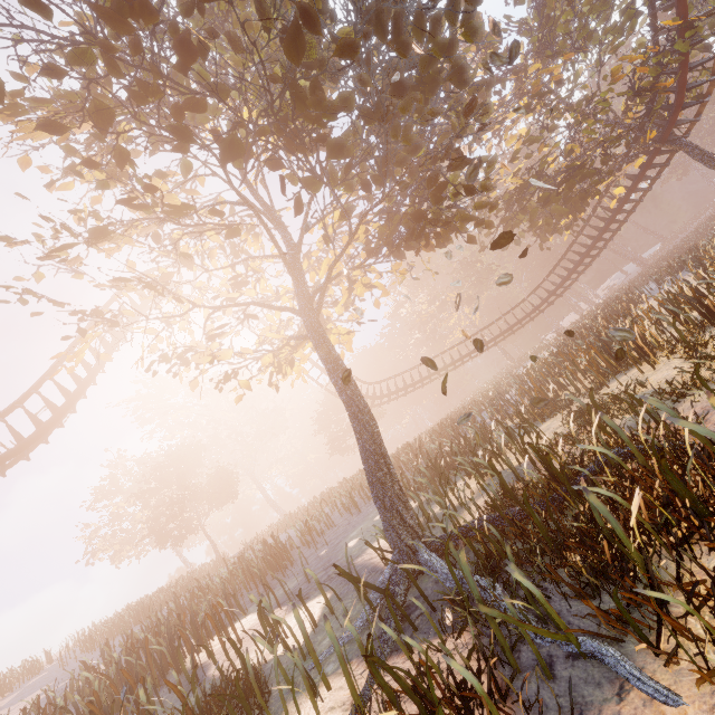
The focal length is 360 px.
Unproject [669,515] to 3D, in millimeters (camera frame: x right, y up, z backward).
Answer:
(2704, -1369, -3096)

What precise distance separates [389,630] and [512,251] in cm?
6541

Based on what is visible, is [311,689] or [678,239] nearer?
[311,689]

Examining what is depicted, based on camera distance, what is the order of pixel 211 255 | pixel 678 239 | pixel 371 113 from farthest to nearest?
pixel 678 239, pixel 211 255, pixel 371 113

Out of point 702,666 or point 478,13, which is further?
point 478,13

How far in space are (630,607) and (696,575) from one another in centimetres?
56

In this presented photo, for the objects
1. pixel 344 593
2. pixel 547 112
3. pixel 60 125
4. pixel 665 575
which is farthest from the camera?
pixel 547 112

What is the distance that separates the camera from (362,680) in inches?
169

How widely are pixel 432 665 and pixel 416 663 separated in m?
0.42

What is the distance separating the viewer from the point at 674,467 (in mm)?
4477

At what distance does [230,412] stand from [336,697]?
136ft

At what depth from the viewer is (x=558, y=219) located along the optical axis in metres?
20.8

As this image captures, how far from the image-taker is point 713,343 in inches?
305

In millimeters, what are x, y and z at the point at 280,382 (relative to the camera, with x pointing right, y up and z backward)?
(-14971, -4917, -69938)

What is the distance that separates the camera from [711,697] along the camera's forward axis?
2.06m

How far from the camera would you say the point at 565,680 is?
107 inches

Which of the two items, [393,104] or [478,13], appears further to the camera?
[478,13]

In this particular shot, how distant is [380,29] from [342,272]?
454 centimetres

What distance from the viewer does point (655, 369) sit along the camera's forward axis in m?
9.26

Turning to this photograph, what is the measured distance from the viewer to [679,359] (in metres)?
8.77

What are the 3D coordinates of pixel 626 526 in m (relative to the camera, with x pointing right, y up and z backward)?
(2.87, -1.81, -3.82)

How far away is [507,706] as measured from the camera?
2.69m

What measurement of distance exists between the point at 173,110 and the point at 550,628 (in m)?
7.95
